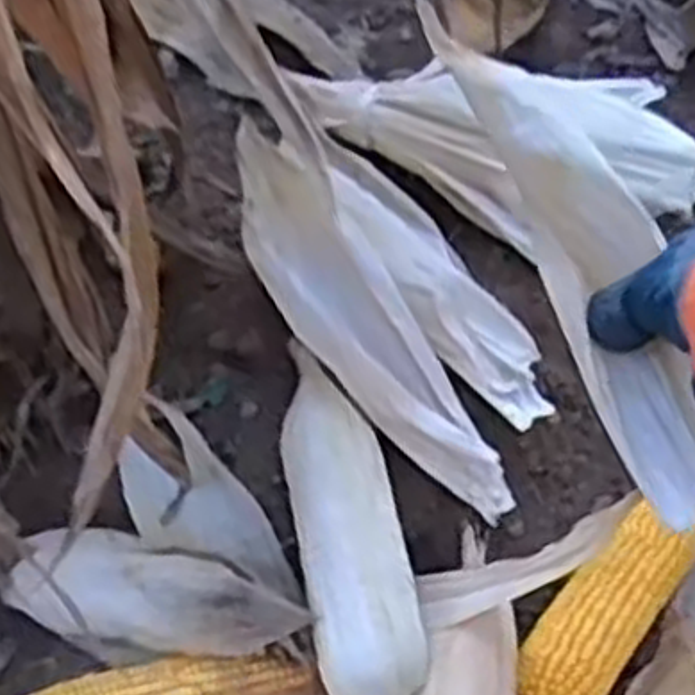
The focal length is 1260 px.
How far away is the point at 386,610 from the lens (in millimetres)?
667

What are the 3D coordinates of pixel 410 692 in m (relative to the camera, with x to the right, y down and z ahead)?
(0.033, 0.185, 0.664)

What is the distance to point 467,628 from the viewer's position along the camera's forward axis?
27.04 inches

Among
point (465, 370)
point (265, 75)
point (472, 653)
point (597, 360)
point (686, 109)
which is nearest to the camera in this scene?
point (265, 75)

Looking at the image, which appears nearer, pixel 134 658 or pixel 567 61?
pixel 134 658

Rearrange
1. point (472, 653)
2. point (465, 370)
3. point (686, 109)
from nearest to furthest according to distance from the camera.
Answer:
point (472, 653)
point (465, 370)
point (686, 109)

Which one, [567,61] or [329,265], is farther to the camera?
[567,61]

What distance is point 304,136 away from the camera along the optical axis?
0.404 metres

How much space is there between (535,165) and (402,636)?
0.281m

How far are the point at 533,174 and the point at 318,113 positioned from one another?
0.343 meters

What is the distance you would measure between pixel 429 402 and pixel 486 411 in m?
0.036

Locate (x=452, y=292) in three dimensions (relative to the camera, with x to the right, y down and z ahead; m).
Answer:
(0.063, -0.033, 0.755)

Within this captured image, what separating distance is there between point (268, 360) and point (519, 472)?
0.170 metres

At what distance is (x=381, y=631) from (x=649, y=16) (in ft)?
1.675

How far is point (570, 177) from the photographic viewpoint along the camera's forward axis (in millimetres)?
506

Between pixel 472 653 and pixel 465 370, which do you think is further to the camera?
pixel 465 370

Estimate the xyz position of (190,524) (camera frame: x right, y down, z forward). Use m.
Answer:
(-0.093, 0.104, 0.741)

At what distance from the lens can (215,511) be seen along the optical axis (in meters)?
0.740

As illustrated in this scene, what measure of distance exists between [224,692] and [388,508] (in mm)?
137

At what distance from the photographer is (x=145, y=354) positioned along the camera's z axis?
0.464 metres

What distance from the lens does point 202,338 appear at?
2.608 ft

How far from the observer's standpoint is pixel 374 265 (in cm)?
75.2

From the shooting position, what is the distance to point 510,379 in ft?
2.495
